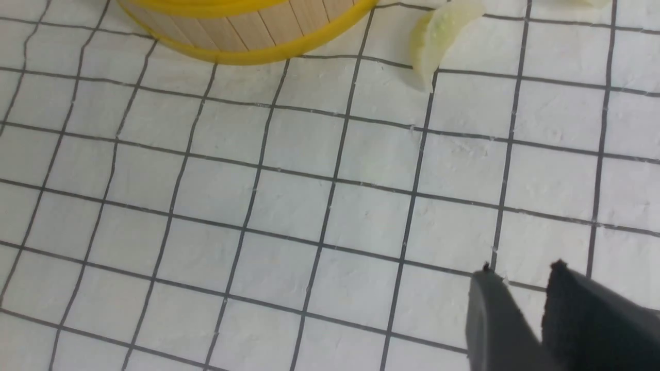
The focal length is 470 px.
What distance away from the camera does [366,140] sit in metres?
0.283

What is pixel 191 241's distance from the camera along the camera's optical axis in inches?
11.37

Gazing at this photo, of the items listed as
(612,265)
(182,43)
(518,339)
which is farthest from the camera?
(182,43)

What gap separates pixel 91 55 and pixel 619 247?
1.169ft

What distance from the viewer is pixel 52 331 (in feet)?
0.959

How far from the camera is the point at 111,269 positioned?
0.967ft

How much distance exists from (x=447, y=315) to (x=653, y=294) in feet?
0.336

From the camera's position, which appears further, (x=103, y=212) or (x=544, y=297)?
(x=103, y=212)

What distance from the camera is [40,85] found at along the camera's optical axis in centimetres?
33.7

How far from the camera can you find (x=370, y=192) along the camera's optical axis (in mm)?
275

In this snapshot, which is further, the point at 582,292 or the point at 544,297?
the point at 544,297

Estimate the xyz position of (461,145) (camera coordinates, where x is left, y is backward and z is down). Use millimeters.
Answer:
(-76, -272, -27)

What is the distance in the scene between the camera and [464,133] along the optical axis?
0.273m

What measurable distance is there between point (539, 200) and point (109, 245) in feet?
0.853

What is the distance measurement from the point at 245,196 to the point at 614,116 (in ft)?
0.709

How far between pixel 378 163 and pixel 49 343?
0.231m

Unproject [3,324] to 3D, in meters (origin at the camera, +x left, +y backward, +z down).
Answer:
(0.209, -0.299, 0.085)

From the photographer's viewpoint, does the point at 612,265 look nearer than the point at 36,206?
Yes

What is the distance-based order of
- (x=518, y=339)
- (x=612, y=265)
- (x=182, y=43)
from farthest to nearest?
(x=182, y=43) > (x=612, y=265) > (x=518, y=339)

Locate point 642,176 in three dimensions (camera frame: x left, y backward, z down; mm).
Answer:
(-167, -250, -9)

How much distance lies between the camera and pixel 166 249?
29.1 centimetres

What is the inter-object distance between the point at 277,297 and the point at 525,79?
0.192 m

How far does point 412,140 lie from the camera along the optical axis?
10.93 inches
